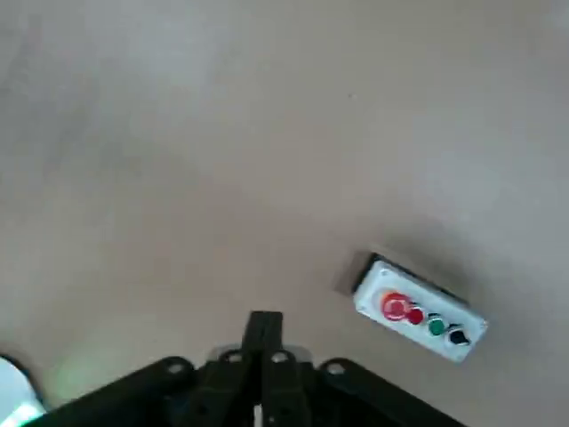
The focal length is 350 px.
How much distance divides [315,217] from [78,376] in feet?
1.625

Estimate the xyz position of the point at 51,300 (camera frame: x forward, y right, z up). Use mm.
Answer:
(561, -386, -134)

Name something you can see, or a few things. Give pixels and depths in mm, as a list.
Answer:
- box (418,311): 460 mm

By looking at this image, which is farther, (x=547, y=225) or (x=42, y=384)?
(x=42, y=384)

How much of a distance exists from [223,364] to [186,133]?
0.433m

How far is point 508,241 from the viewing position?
0.502 metres

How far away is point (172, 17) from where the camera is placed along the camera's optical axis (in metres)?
0.455

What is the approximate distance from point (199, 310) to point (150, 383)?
18.83 inches

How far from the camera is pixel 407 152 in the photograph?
0.480 metres

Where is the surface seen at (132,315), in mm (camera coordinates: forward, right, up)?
(560, -251, -158)

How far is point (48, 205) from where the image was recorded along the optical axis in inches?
20.63

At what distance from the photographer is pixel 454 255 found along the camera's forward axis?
1.675 ft

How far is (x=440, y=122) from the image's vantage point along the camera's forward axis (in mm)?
469

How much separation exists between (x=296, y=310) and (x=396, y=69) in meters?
0.378

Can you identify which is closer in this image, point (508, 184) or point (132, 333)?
point (508, 184)

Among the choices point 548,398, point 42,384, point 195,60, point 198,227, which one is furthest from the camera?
point 42,384

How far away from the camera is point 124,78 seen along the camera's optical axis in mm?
476

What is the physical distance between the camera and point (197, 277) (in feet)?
1.768
